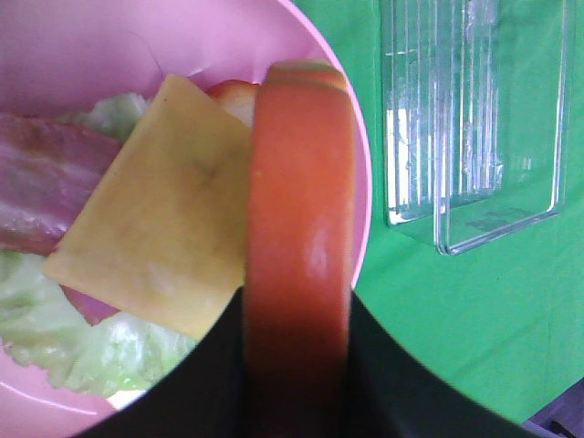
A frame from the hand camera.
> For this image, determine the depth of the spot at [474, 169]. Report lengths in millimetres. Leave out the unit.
343
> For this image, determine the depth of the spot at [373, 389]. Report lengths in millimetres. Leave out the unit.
74
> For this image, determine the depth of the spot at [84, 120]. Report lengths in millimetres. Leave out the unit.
160
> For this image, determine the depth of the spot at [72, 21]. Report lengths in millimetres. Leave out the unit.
166
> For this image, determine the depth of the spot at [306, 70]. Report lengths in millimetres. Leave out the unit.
97
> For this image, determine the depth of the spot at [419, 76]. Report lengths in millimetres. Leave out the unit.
289
